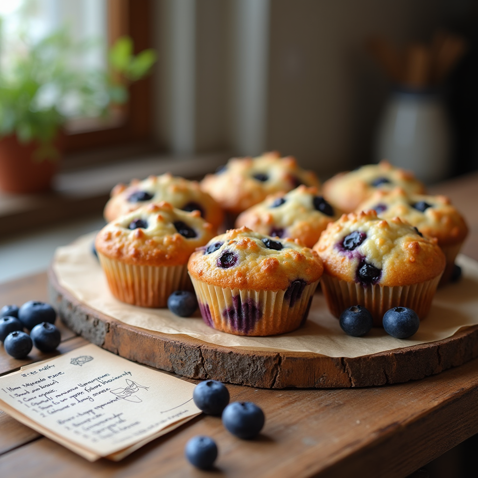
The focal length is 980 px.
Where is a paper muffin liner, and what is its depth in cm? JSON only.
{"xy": [254, 307], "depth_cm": 52.0}
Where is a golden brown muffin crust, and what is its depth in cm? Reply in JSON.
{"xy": [255, 262], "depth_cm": 52.1}
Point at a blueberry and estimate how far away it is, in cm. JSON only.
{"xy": [243, 419], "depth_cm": 45.4}
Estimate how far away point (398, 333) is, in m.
0.515
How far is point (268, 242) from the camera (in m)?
0.542
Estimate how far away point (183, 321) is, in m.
0.542
